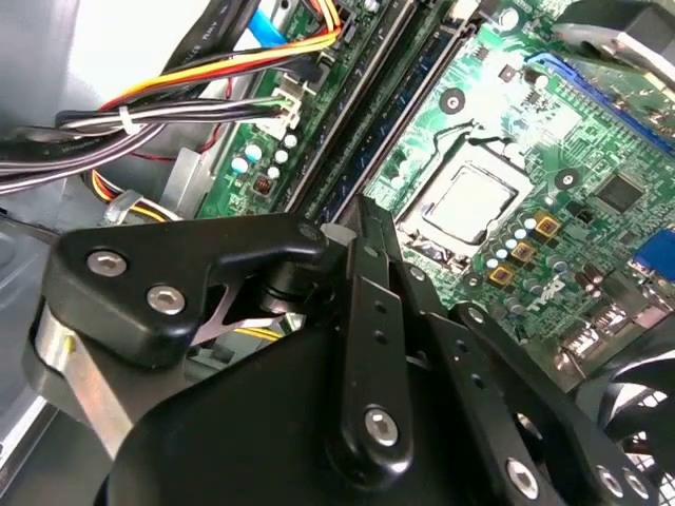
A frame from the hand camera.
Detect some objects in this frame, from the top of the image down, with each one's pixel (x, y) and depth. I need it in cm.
blue cable: [264, 31], 14.2 cm
blue connector: [567, 73], 17.3 cm
black cable bundle: [35, 156], 13.6 cm
green motherboard: [518, 192], 21.2 cm
blue connector: [657, 254], 23.1 cm

